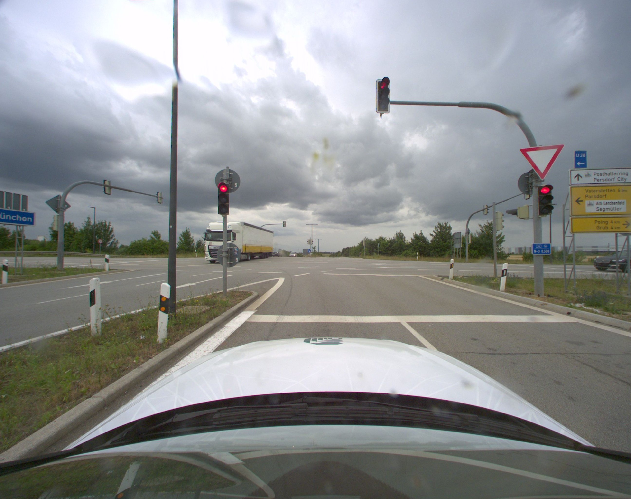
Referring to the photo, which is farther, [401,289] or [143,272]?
[143,272]

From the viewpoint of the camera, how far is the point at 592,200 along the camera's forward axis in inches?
332

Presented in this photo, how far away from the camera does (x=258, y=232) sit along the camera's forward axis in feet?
96.1

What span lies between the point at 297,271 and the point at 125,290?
8.44 meters

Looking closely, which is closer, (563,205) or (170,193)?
(170,193)

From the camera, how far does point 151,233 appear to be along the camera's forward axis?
4040 cm

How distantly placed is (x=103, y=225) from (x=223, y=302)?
47091mm

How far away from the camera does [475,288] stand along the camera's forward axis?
29.2 ft

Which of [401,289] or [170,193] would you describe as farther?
[401,289]

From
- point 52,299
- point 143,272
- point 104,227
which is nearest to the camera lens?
point 52,299

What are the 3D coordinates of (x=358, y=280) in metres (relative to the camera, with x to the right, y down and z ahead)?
(1.87, 1.54, 11.46)

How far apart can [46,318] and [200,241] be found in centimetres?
4386

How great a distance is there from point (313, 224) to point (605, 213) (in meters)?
42.6

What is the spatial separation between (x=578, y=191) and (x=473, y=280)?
4.64 metres

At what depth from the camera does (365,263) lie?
23666 millimetres

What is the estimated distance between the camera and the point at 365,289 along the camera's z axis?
902cm

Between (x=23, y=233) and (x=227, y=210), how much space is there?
202 ft

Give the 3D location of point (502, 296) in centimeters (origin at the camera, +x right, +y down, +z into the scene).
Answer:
(573, 151, 743)

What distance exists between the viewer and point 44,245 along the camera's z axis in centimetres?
3893

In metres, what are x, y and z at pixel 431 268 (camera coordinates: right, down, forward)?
(8.57, 1.56, 18.08)

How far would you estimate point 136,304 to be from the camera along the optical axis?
6433 mm

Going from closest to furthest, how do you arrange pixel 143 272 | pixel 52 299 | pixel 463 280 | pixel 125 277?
pixel 52 299 → pixel 463 280 → pixel 125 277 → pixel 143 272

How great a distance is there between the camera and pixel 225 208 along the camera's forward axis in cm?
695
